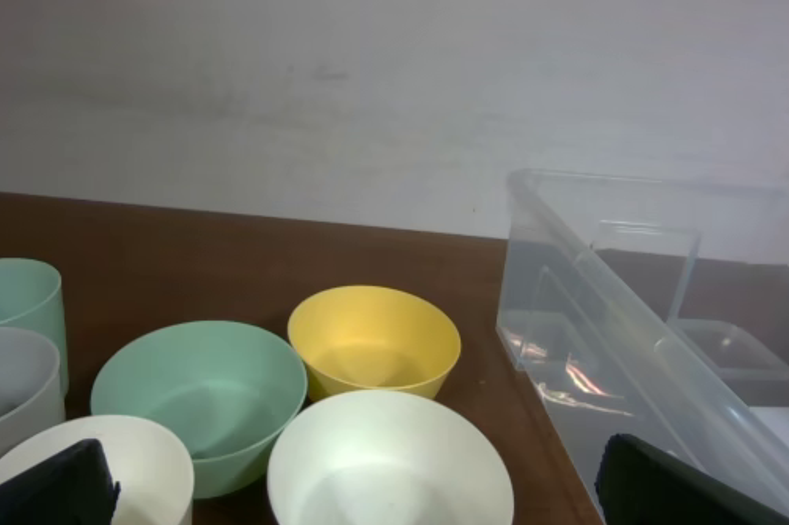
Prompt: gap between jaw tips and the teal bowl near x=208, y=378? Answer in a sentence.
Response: The teal bowl near x=208, y=378 is located 27.5 cm from the end effector's fingertips.

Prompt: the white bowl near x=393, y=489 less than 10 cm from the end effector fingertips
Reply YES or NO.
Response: NO

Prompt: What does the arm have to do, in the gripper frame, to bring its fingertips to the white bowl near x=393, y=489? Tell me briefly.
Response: It's 1.9 cm right, 15.9 cm down and 13.7 cm forward.

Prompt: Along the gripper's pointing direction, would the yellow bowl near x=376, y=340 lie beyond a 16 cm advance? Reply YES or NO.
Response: YES

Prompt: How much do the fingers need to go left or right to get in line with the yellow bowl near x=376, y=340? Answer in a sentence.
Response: Lining my fingers up with the yellow bowl near x=376, y=340 takes a sideways move of 1.2 cm right.

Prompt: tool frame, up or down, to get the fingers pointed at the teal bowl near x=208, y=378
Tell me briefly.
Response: It's down in the gripper's frame.

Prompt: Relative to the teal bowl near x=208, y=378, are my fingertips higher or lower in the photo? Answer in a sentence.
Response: The fingertips are lower in the photo.

